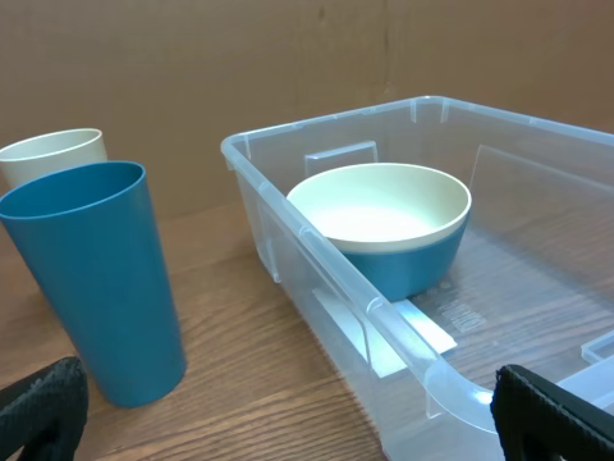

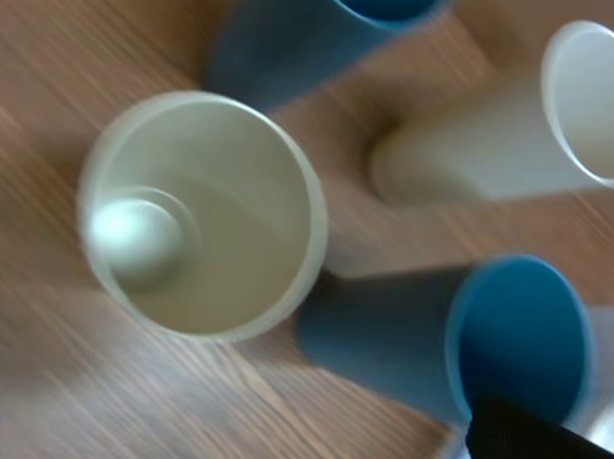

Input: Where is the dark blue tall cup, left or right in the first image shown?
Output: Left
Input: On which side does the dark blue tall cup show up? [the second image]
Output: Right
